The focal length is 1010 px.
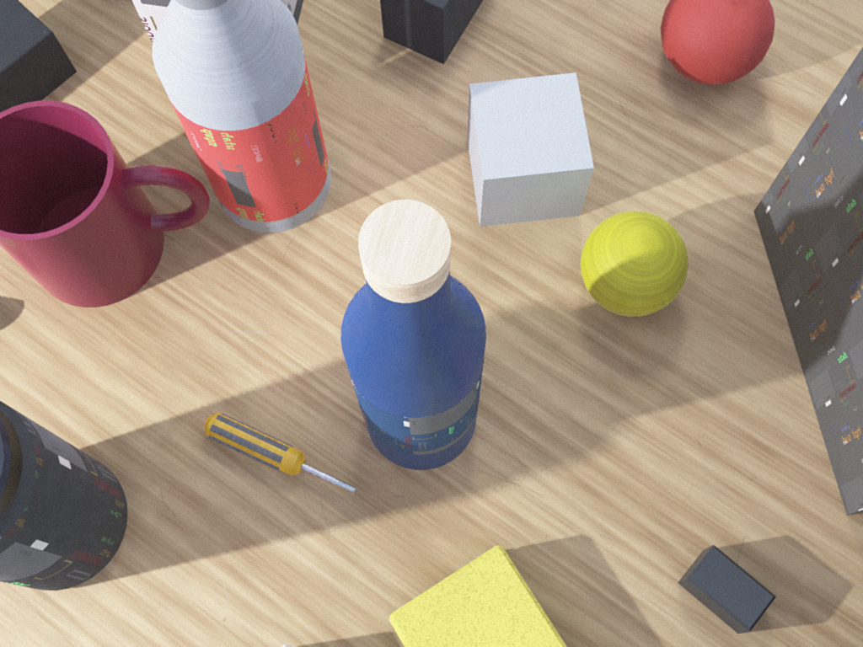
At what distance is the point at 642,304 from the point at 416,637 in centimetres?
20.3

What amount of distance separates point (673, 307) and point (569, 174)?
99mm

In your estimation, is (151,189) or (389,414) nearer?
(389,414)

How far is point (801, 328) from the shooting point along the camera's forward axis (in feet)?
1.78

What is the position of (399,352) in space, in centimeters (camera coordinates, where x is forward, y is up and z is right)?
(37.9, -1.1, -1.2)

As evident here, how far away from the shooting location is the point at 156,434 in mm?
543

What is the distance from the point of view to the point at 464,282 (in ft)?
1.87

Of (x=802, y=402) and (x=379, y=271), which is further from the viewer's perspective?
(x=802, y=402)

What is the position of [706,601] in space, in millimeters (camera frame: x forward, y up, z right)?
(499, -138, 136)

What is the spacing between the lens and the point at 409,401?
403 mm

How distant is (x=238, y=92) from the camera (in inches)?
17.71

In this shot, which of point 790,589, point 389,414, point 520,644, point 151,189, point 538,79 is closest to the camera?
point 389,414

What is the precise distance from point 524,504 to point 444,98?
248 mm

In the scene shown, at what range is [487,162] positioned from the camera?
1.736 ft

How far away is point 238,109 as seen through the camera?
0.46 metres

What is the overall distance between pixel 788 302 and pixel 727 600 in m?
0.17

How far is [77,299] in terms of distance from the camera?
0.56m

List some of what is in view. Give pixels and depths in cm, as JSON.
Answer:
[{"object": "block", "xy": [726, 590], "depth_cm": 48.9}, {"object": "bottle", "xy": [414, 339], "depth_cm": 37.2}]
